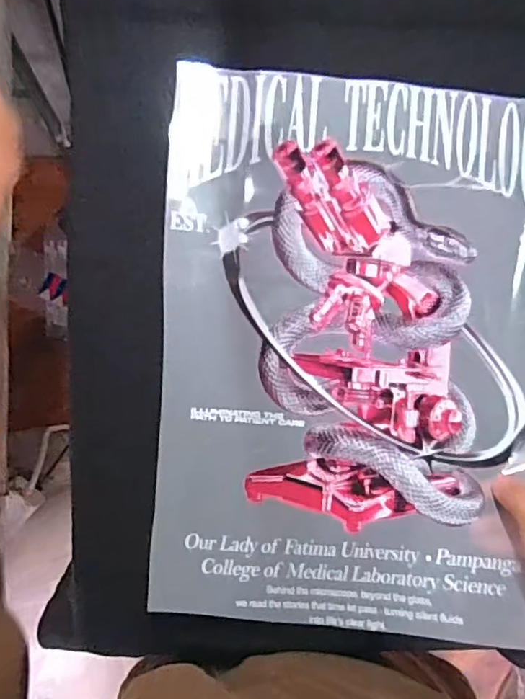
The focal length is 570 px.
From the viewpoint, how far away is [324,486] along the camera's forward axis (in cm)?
45.9

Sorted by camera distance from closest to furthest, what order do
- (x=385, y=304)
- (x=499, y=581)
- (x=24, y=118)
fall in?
(x=499, y=581), (x=385, y=304), (x=24, y=118)

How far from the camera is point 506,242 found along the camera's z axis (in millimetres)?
492

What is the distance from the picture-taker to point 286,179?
1.657 ft

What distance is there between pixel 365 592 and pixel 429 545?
65 mm

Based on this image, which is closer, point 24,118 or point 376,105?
point 376,105

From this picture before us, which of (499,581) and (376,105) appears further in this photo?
(376,105)

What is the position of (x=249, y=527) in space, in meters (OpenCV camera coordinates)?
(-0.010, 0.148, 0.450)

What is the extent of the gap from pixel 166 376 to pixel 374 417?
17.4 cm

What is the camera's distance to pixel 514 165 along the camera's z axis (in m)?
0.512

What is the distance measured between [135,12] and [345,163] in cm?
20.6

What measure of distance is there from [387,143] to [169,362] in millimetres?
257

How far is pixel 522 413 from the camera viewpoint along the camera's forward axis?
45.4 centimetres

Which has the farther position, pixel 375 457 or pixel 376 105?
pixel 376 105

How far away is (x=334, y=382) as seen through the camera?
1.560 feet

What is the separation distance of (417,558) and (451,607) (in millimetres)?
46

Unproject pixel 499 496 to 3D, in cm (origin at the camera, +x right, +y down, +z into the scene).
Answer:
(18.9, 12.0, 43.8)

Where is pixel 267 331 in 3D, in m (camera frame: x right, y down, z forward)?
(0.005, -0.009, 0.481)

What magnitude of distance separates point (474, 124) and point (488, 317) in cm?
16.3

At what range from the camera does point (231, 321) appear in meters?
0.482

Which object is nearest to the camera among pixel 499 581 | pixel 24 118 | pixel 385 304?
pixel 499 581

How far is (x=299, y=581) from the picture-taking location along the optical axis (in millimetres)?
444

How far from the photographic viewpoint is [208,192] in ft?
1.644
